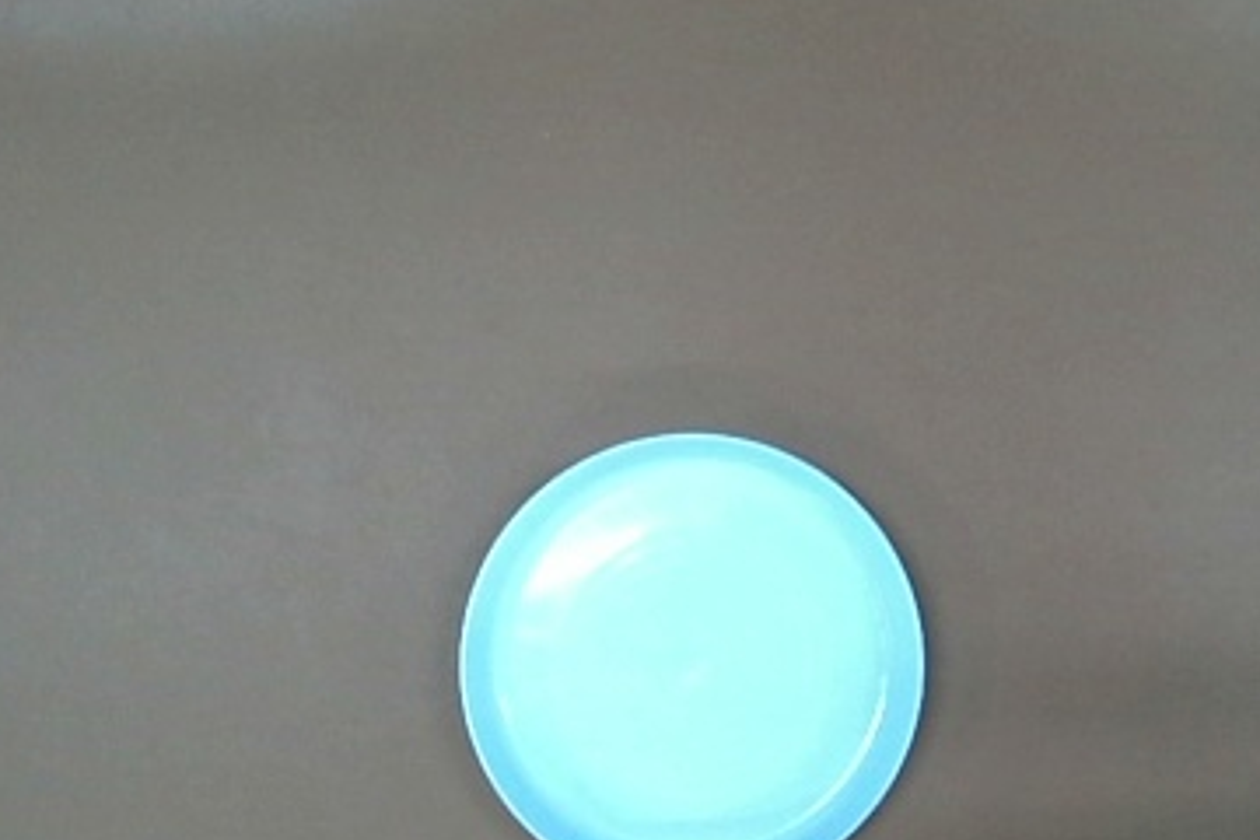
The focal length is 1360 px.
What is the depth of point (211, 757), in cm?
55.8
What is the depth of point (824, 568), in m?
0.557
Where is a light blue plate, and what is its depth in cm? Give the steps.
Location: (687, 642)
Edge pixels: (463, 665), (922, 665)
Span in pixels = 922 - 463 = 459 px
Real span ≈ 18.5 cm
Depth = focal length × real span / span in pixels = 1360 × 18.5 / 459 = 54.8 cm
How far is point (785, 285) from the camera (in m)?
0.564
